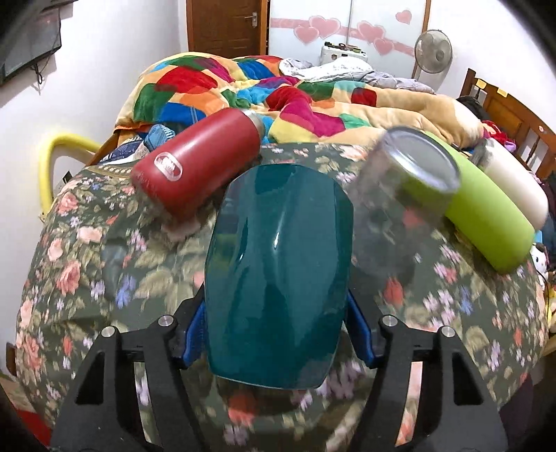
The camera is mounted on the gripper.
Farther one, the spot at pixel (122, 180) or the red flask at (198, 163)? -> The spot at pixel (122, 180)
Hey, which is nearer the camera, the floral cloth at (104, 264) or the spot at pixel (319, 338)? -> The spot at pixel (319, 338)
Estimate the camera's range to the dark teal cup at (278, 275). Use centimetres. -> 7.0 cm
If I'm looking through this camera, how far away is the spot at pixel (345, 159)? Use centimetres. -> 21.2 cm
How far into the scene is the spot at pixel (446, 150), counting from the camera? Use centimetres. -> 9.8 cm
